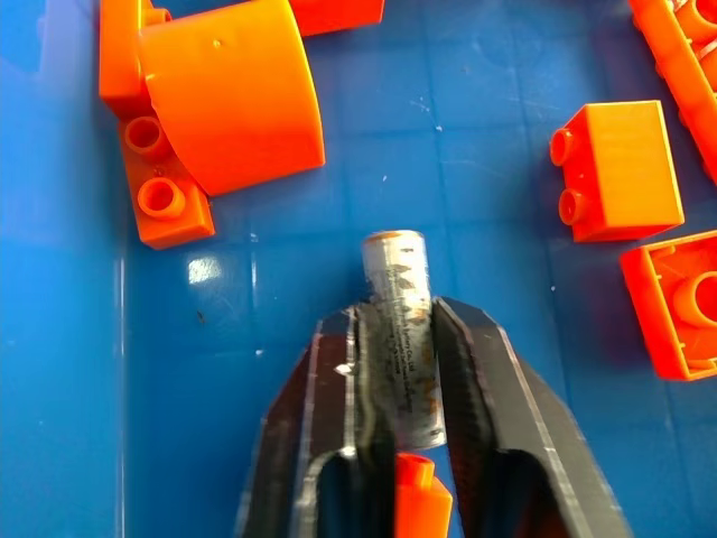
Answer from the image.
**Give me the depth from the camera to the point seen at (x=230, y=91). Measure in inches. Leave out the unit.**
3.4

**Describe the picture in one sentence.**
Two dark gripper jaws are around a worn, silvery cylindrical battery on a blue surface, with orange toy bricks scattered nearby.

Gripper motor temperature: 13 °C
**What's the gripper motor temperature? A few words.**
13 °C

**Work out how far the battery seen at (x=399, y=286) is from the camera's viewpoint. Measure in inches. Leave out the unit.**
3.7

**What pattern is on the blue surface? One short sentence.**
It has a grid of faint lines.

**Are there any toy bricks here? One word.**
Yes

